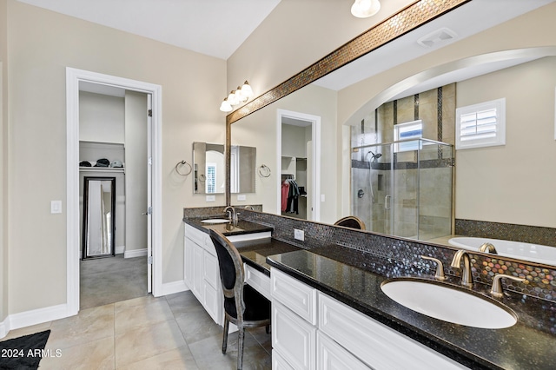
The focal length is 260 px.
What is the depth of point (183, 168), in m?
3.17
